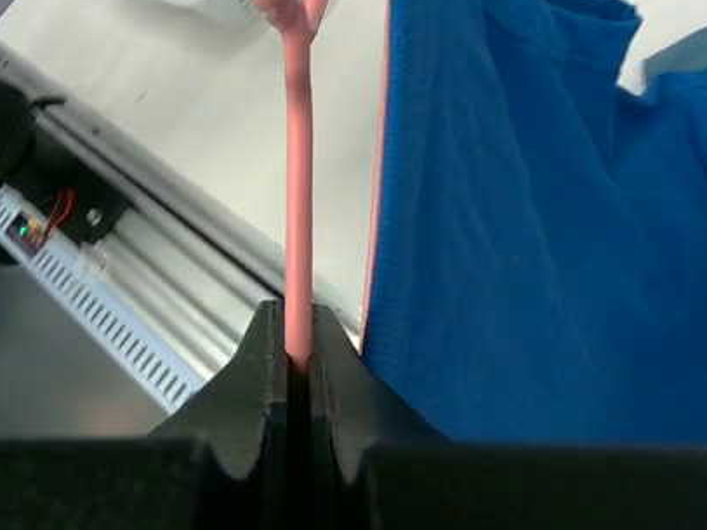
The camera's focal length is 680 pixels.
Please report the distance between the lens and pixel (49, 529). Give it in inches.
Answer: It's roughly 1.2 in from the lens.
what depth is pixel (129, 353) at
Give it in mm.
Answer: Close to 589 mm.
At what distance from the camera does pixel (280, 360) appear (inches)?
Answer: That's 4.1 in.
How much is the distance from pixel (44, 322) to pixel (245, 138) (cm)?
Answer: Roughly 25.9 cm.
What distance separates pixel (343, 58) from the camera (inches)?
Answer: Depth: 24.6 in.
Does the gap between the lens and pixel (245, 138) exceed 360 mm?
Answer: Yes
